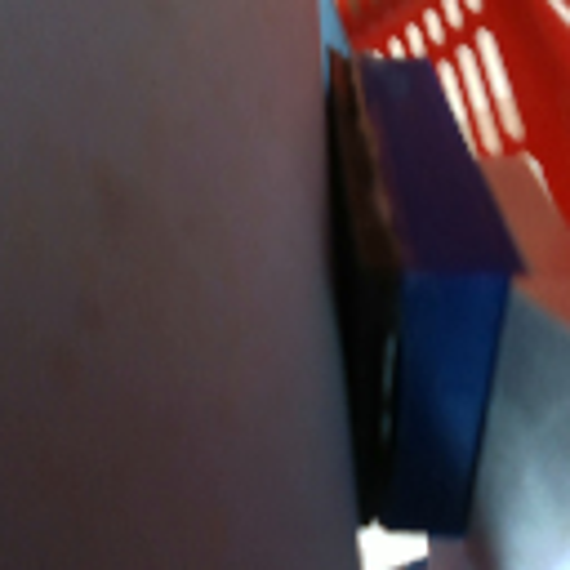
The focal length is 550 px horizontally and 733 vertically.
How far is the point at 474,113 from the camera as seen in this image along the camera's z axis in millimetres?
622

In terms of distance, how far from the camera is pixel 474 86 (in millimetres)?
617
